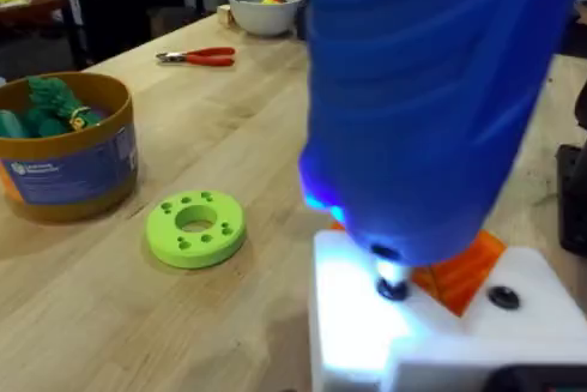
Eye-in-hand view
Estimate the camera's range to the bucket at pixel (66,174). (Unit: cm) 37.6
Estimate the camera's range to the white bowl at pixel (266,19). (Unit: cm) 82.4
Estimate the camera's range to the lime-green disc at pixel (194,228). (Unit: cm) 40.9
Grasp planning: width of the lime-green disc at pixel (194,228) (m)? 0.086
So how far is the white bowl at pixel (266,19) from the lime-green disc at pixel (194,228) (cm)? 54.3
